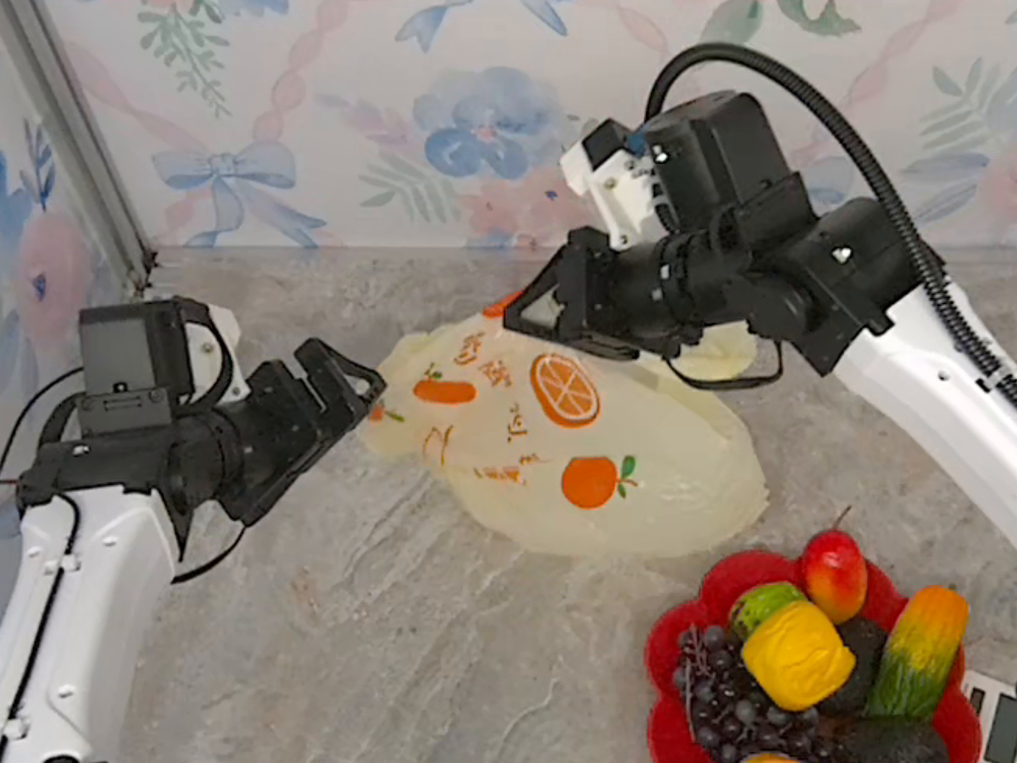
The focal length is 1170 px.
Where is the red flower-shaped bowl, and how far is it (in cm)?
(674, 751), 86.6 cm
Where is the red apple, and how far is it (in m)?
(836, 568), 0.923 m
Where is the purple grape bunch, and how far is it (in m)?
(726, 706), 0.883 m
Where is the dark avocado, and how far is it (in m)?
(900, 752), 0.829 m
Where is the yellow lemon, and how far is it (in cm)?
(799, 659), 83.3 cm
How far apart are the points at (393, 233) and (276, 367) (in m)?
0.515
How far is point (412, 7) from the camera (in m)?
1.064
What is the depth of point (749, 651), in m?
0.869
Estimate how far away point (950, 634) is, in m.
0.888
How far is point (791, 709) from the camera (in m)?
0.857
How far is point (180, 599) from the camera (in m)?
0.983
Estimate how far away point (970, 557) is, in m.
1.021
